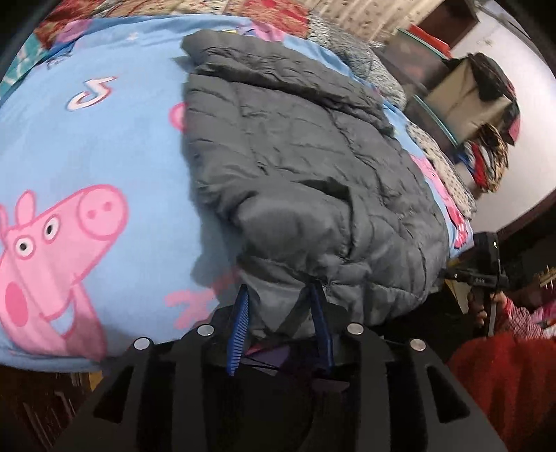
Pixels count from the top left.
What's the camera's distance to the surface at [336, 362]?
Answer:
Roughly 6.2 centimeters.
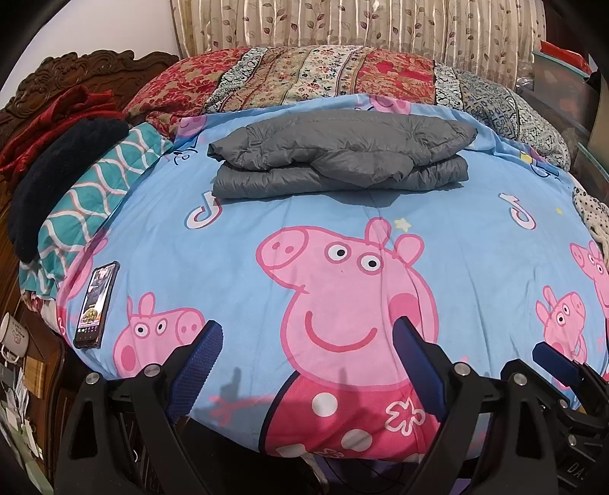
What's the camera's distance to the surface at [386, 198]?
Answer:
Roughly 35.5 centimeters.
